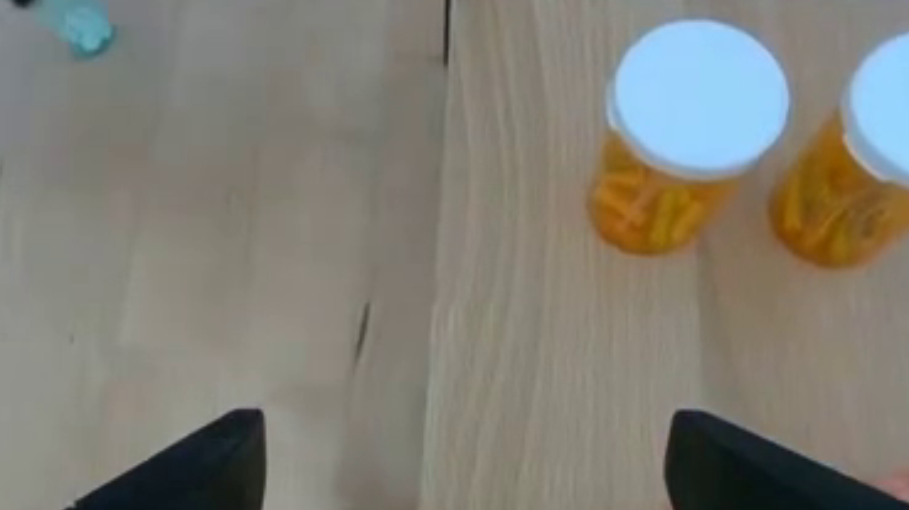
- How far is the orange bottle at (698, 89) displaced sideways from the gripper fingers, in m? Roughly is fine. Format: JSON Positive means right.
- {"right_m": 0.07}
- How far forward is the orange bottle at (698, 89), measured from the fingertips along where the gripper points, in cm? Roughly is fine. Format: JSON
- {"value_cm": 12}
